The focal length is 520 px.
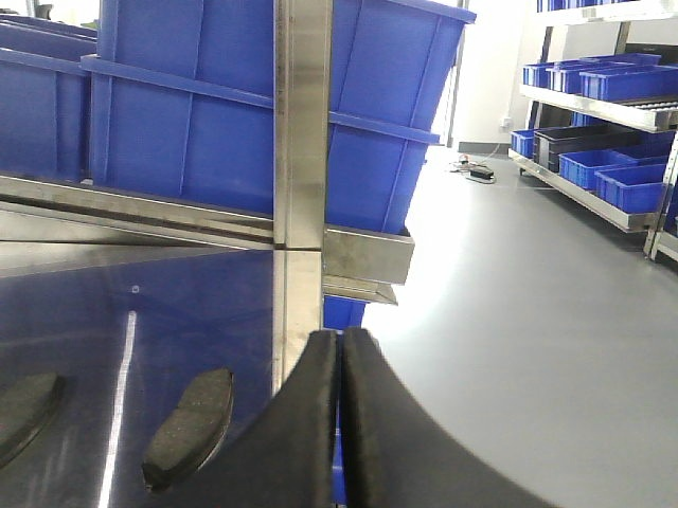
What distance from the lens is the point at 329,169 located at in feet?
2.421

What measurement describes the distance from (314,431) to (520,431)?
192.1cm

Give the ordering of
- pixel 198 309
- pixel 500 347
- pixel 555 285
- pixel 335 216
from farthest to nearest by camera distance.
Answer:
pixel 555 285, pixel 500 347, pixel 335 216, pixel 198 309

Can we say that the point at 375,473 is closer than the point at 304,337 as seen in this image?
Yes

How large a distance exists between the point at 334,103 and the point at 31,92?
1.342 feet

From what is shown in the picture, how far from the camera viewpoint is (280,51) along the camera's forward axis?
0.586 metres

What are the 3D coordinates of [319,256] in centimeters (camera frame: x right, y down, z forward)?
(-2.4, 2.4, 64.9)

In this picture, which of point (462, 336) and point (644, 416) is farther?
point (462, 336)

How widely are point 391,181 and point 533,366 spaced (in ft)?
5.474

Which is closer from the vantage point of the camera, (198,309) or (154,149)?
(198,309)

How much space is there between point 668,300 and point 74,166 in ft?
9.544

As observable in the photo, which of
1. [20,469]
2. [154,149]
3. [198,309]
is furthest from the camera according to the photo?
[154,149]

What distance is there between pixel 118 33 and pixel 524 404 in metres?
1.799

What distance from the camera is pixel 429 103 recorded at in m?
0.720

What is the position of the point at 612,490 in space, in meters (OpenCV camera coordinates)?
(0.812, 0.751, 1.560)

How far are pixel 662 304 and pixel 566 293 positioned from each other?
465mm

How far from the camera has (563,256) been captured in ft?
10.519

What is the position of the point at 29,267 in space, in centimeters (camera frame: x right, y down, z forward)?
(-33.8, 3.2, 57.5)

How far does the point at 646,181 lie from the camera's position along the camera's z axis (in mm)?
3551

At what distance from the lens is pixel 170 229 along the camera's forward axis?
0.686 meters

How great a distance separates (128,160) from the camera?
71.5 centimetres

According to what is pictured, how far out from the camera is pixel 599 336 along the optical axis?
2378 millimetres

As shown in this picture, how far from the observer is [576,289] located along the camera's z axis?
280.7 cm
